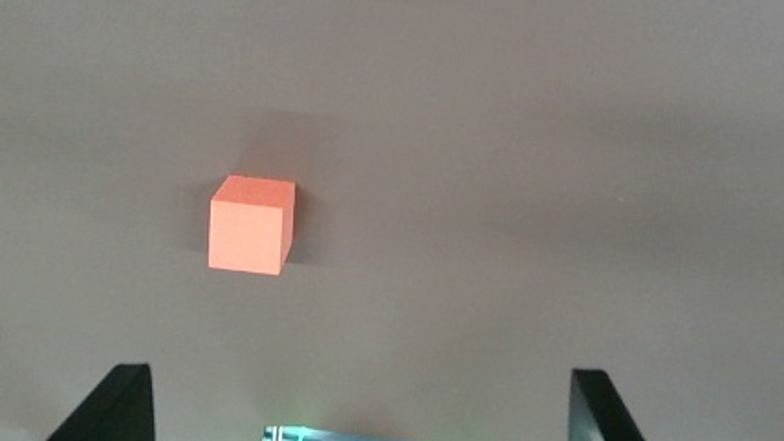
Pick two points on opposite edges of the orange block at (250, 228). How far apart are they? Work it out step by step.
Real size ≈ 8.1 cm
Endpoints: (246, 271), (256, 178)
Size in pixels = √((256 - 246)² + (271 - 178)²) = 94 px
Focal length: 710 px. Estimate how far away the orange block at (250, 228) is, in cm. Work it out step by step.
Depth = focal length · real size / size in pixels = 710 · 8.1 / 94 = 61.2 cm
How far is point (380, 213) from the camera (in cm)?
64.5
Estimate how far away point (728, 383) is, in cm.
69.9
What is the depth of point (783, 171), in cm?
62.9
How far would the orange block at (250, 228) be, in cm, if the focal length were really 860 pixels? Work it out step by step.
Depth = focal length · real size / size in pixels = 860 · 8.1 / 94 = 74.1 cm
